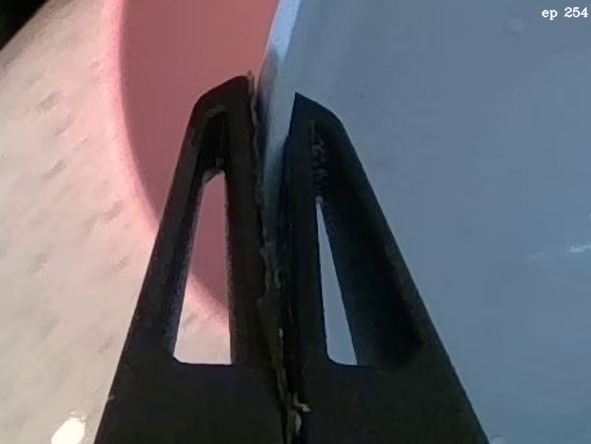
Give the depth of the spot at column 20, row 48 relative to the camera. Approx. 20.3 cm.
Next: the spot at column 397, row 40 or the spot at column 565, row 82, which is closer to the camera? The spot at column 397, row 40.
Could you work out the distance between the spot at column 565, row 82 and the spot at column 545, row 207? Approx. 2.7 cm.
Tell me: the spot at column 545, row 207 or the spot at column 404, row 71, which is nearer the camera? The spot at column 404, row 71.
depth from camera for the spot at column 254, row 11 Approx. 20.7 cm.
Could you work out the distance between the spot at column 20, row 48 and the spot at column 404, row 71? Approx. 10.0 cm.
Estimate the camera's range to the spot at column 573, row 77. Approx. 18.5 cm.
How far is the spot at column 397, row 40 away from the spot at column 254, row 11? Approx. 5.9 cm.
